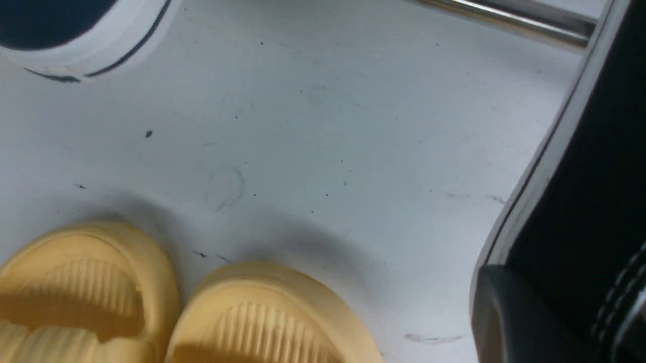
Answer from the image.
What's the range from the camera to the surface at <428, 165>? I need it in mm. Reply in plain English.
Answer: The camera is 211 mm from the surface at <428, 165>.
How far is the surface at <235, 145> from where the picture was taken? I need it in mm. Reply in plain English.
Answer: Somewhere near 228 mm.
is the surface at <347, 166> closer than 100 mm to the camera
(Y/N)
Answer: N
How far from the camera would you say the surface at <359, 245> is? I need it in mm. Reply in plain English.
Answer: Depth: 213 mm.
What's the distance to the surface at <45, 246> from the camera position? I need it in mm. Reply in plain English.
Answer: I'd estimate 211 mm.
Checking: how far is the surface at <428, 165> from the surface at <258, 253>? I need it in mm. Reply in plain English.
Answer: About 91 mm, straight-line.
